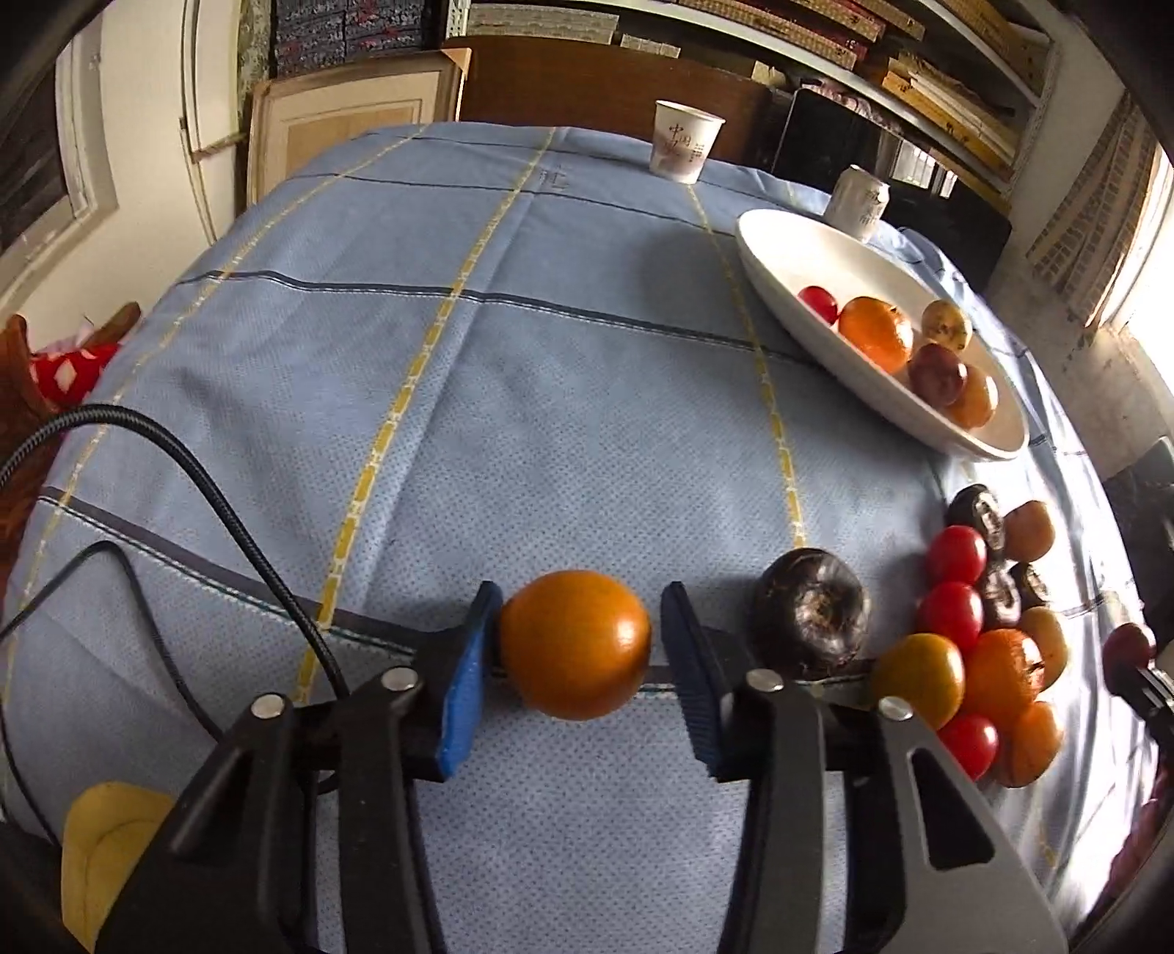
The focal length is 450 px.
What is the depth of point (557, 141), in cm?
41.0
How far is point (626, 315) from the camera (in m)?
0.215
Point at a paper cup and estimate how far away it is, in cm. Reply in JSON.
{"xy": [682, 141], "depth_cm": 34.8}
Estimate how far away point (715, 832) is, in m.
0.095
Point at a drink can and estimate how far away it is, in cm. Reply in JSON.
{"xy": [857, 199], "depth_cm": 36.9}
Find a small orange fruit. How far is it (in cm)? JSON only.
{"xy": [574, 644], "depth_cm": 9.3}
